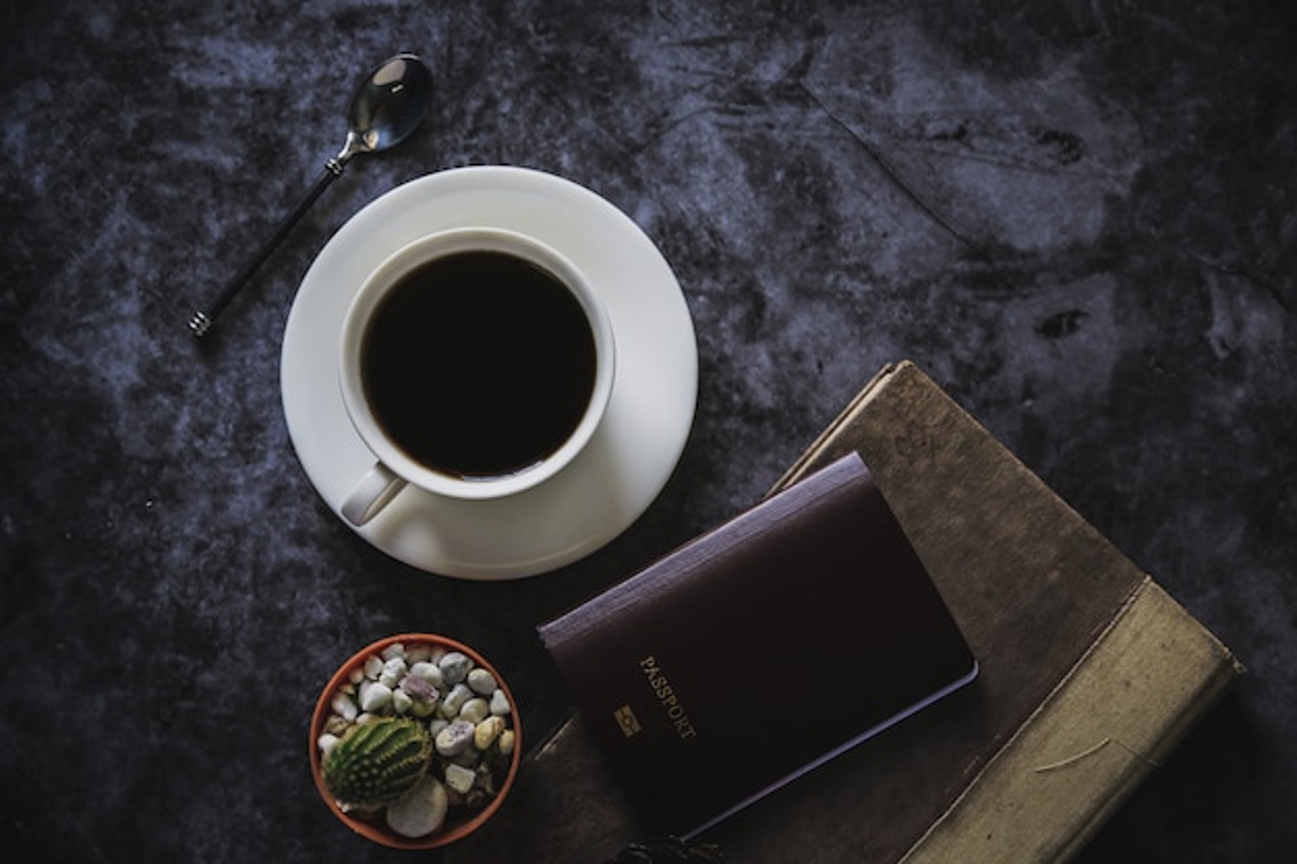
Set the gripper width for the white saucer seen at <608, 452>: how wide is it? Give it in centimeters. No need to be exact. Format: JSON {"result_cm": 14}
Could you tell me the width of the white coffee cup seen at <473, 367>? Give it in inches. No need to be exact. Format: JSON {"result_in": 4}
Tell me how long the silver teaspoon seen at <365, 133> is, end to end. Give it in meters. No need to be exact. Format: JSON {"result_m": 0.13}
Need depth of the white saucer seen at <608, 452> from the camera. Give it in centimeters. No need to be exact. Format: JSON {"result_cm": 65}
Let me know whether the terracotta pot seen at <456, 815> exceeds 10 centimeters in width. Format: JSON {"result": false}
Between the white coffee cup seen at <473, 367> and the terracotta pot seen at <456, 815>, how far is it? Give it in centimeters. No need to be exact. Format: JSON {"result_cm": 16}
